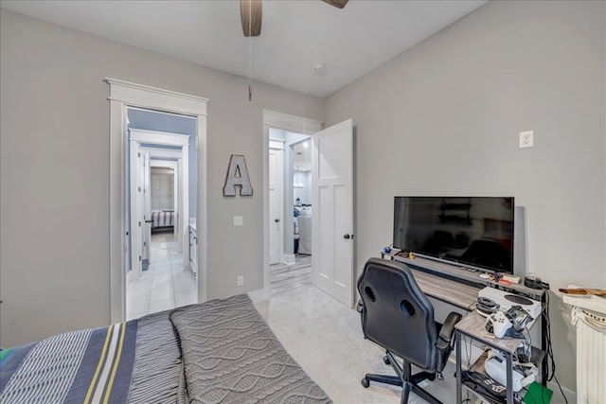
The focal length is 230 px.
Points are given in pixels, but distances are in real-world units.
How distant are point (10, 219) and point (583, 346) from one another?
3.94 m

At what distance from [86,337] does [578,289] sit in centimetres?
273

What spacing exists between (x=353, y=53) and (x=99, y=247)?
125 inches

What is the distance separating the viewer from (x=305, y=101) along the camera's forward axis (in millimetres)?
3457

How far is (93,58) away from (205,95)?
39.0 inches

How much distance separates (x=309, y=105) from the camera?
3.50 metres

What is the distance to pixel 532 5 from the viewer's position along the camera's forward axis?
1.61 m

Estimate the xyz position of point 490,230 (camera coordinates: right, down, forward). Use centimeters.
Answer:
(133, 20, 165)

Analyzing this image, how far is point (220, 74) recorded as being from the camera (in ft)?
9.14

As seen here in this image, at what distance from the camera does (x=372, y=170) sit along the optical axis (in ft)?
9.32

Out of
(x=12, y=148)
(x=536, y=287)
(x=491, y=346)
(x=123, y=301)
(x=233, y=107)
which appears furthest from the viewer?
(x=233, y=107)

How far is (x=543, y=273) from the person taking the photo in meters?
1.58

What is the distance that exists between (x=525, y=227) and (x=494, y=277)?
430 mm

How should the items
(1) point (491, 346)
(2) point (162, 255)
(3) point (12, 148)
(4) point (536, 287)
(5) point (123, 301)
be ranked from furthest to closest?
1. (2) point (162, 255)
2. (5) point (123, 301)
3. (3) point (12, 148)
4. (4) point (536, 287)
5. (1) point (491, 346)

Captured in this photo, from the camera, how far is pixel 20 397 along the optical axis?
2.83 ft

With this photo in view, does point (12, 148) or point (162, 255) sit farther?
point (162, 255)

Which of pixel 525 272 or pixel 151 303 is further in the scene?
pixel 151 303

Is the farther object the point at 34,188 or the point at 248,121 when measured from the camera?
the point at 248,121

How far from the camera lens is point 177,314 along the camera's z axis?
1463 mm

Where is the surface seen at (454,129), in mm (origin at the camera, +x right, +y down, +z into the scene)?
(1328, -641, 2049)

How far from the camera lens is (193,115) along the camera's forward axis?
2639mm

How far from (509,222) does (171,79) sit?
3.31 meters

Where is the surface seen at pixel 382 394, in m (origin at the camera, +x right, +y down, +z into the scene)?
(0.56, 1.36, 1.64)
